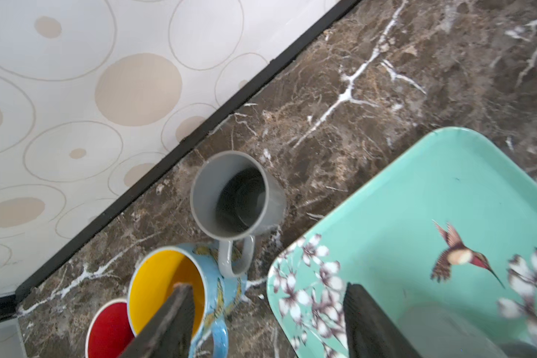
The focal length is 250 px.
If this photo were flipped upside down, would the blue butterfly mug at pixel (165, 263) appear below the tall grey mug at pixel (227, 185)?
No.

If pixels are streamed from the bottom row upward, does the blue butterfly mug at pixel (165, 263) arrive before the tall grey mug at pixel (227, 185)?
Yes.

